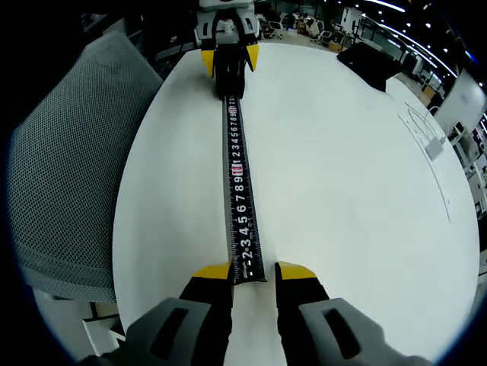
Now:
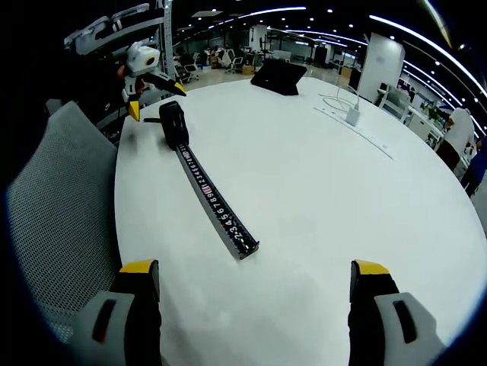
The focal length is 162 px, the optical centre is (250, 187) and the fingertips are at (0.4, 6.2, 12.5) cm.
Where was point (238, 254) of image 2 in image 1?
[236, 274]
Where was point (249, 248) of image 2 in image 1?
[253, 277]
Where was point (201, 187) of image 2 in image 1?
[231, 164]
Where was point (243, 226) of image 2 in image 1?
[259, 247]
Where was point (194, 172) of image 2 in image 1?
[232, 138]
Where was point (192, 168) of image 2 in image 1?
[232, 132]
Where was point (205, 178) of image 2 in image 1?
[242, 152]
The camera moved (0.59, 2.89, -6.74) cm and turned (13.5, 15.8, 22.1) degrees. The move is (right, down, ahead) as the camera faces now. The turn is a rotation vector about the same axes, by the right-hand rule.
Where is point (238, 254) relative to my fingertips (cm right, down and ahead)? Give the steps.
Same point in image 1: (236, 274)
Lens distortion: significant, but it mostly cancels in the depth
With the camera's turn undone = (236, 274) rotated by (-13.5, -15.8, -22.1) degrees = (234, 344)
Disparity in y = 344 - 254 = 90 px
Pixels from centre = 344 - 187 = 157 px
Depth = (focal length * move down - pixels from centre * move ahead) / disparity = (162 * 2.89 - 157 * (-6.74)) / 90 = (468.18 - (-1058.18)) / 90 = 1526.36 / 90 = 17.0 cm
Right of the camera ≈ -1.3 cm
Down from the camera ≈ 7.5 cm
From the fingertips = (right, down, depth) - fingertips = (-1.3, 7.5, 17.0) - (0.4, 6.2, 12.5) = (-1.7, 1.3, 4.5) cm
Between the fingers? no
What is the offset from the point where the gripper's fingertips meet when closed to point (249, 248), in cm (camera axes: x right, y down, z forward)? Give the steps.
Same point in image 1: (253, 277)
Lens distortion: significant, but it mostly cancels in the depth
With the camera's turn undone = (253, 277) rotated by (-13.5, -15.8, -22.1) degrees = (254, 335)
Disparity in y = 335 - 248 = 87 px
Pixels from centre = 335 - 187 = 148 px
Depth = (focal length * move down - pixels from centre * move ahead) / disparity = (162 * 2.89 - 148 * (-6.74)) / 87 = (468.18 - (-997.52)) / 87 = 1465.7 / 87 = 16.8 cm
Right of the camera ≈ 0.0 cm
Down from the camera ≈ 6.8 cm
From the fingertips = (right, down, depth) - fingertips = (0.0, 6.8, 16.8) - (0.4, 6.2, 12.5) = (-0.4, 0.6, 4.3) cm
Between the fingers? no
